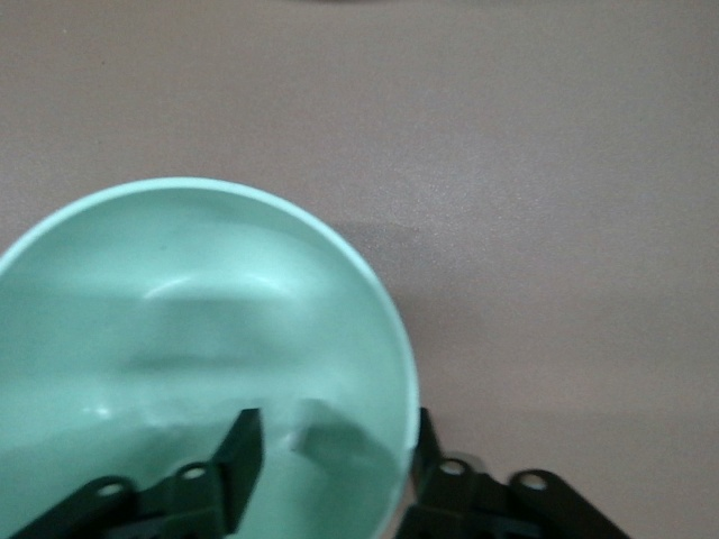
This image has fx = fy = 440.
### Find a green bowl. Give the pixel, then the depth in centimetres.
(191, 337), 17.0 cm

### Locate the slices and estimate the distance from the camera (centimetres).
slices not visible

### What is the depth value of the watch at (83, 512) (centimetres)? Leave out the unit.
not in the image

